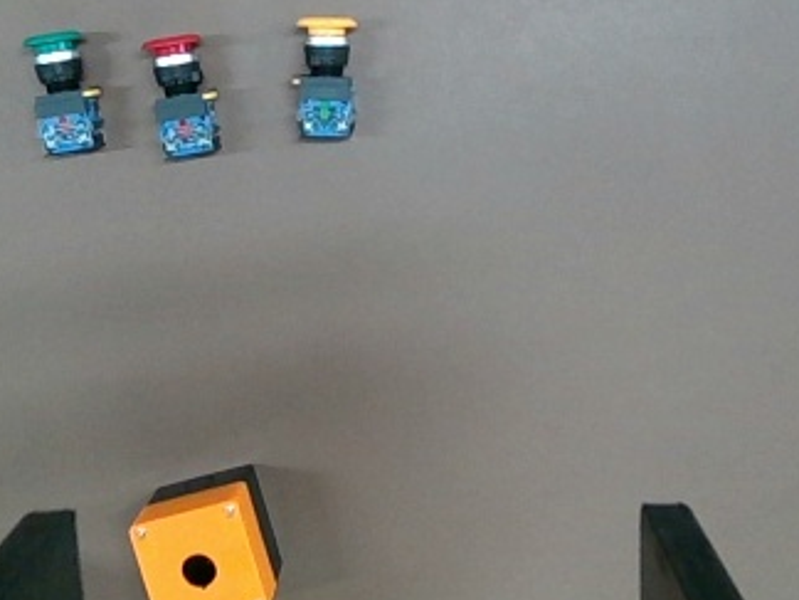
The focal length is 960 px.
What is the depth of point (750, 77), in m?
0.640
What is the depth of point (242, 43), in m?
0.638
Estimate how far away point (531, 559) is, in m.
0.668
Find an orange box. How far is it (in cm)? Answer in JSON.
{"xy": [205, 549], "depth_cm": 60.1}
